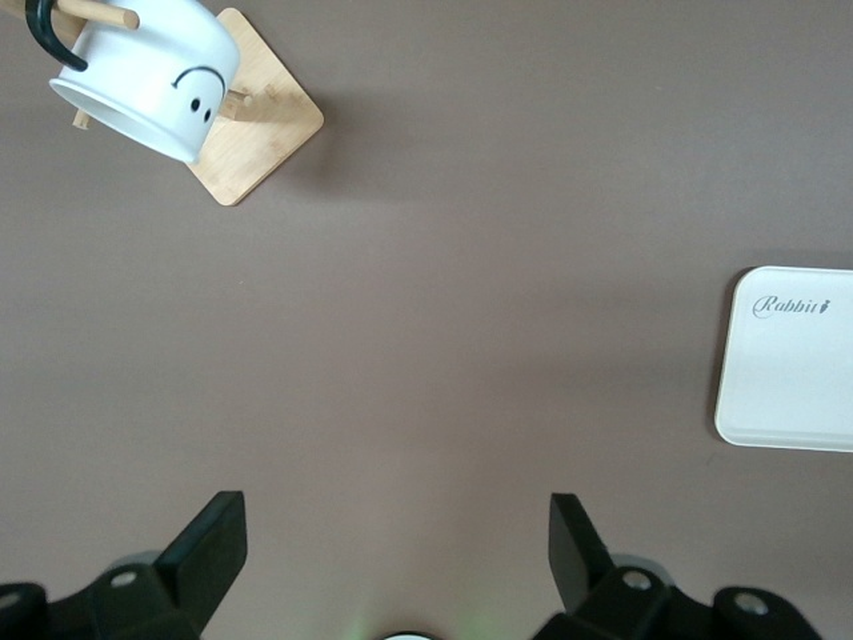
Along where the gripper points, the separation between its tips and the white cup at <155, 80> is 172mm.
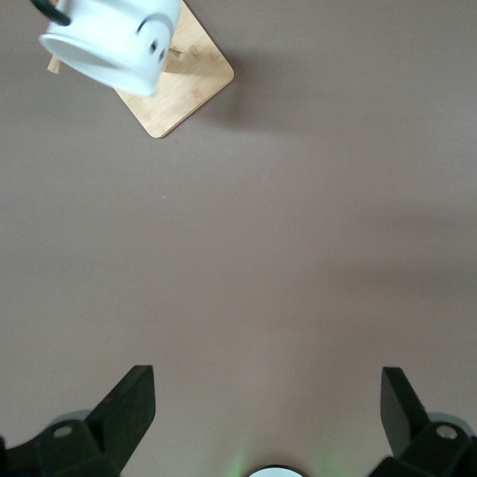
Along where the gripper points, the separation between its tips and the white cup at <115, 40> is 153mm.
